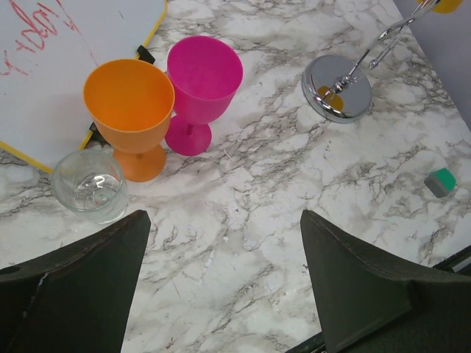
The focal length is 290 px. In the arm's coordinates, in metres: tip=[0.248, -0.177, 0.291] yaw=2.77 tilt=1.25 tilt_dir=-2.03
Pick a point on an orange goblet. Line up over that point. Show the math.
Orange goblet: pixel (128, 93)
Spot straight below the gripper: (178, 261)
Error right in the image ≈ -0.079 m
Error up in the image ≈ 0.169 m
Image right, in the arm's axes = (cos(yaw), sin(yaw)) = (cos(2.77), sin(2.77)) = (-0.932, 0.363)
Image up, in the arm's axes = (-sin(yaw), cos(yaw)) = (-0.363, -0.932)
Move = error right * image right + error up * image up = -0.079 * (-0.932, 0.363) + 0.169 * (-0.363, -0.932) = (0.012, -0.186) m
New position = tip + move = (0.248, -0.177) + (0.012, -0.186) = (0.260, -0.363) m
Length of the move = sqrt(0.012^2 + (-0.186)^2) = 0.186 m
Lined up before moving (within 0.02 m)? 0.186 >= 0.02, so no
